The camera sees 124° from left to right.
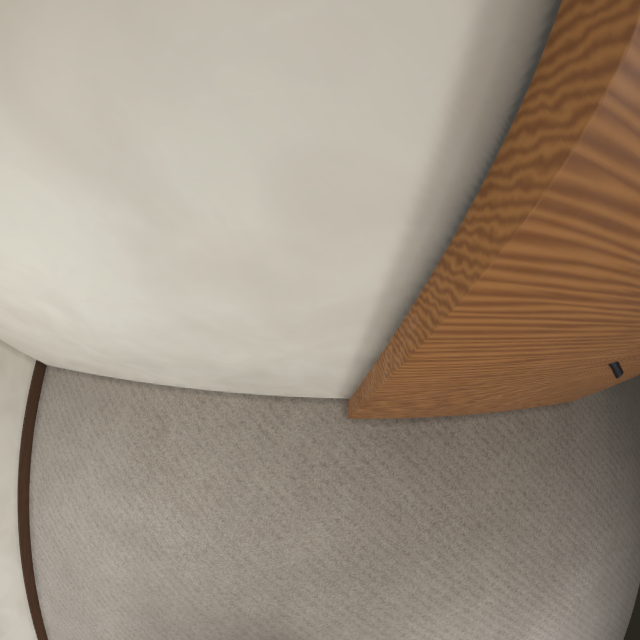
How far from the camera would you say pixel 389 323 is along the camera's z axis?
742mm

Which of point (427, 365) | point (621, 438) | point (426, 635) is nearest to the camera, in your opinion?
point (427, 365)

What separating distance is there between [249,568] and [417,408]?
4.294ft

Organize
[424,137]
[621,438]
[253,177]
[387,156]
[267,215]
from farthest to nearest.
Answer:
[621,438]
[267,215]
[253,177]
[387,156]
[424,137]

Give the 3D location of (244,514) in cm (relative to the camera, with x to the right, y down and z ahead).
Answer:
(-42.3, 108.9, 136.6)

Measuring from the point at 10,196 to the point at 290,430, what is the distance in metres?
1.612

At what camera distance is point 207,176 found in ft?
1.129

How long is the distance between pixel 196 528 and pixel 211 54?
1935mm

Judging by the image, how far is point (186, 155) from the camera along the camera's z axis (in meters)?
0.309

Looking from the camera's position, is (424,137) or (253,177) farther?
(253,177)

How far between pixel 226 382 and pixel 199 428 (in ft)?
1.389

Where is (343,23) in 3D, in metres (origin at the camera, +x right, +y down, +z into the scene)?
(0.021, -0.270, 0.171)

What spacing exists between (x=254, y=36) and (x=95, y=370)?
6.701 ft

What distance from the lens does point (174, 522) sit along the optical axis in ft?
4.272

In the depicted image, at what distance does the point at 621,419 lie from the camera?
1.562 m

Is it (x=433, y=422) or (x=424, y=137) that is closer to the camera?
(x=424, y=137)

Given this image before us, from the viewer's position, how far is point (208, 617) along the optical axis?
1.026 m

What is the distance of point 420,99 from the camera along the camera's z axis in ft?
0.786

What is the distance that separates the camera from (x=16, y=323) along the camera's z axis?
86.9 centimetres

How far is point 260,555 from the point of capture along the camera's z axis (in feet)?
4.133

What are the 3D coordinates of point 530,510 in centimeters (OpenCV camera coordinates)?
(142.1, 128.6, 133.5)

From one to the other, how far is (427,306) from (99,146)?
0.592 metres

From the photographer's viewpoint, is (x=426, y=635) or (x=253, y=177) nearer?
(x=253, y=177)
